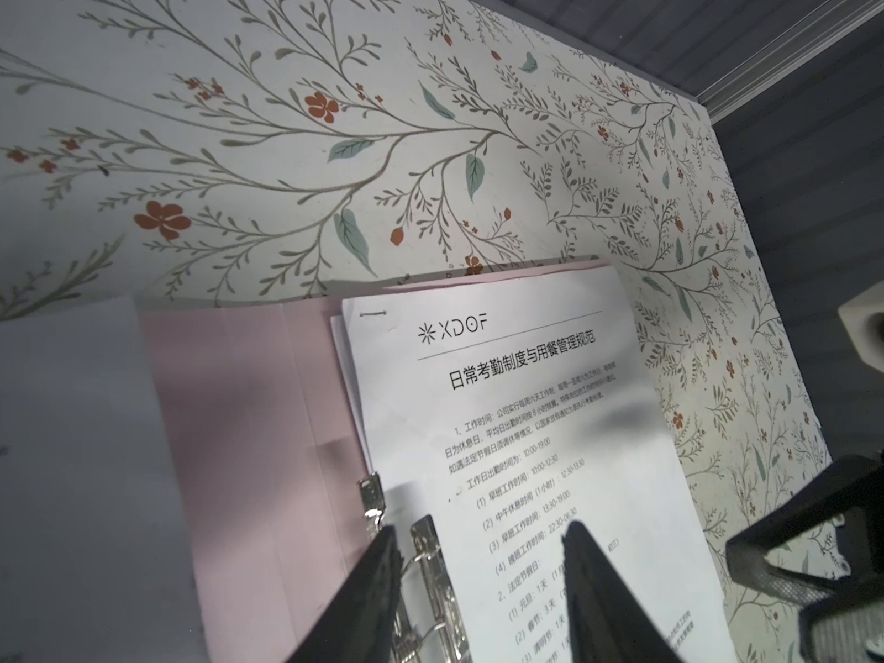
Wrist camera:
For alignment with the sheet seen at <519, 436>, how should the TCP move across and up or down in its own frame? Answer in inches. To center the sheet seen at <519, 436> on the tool axis, the gripper moves 0.9 in to the right and 1.9 in down.
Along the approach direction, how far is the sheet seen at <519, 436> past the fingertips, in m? 0.095 m from the fingertips.
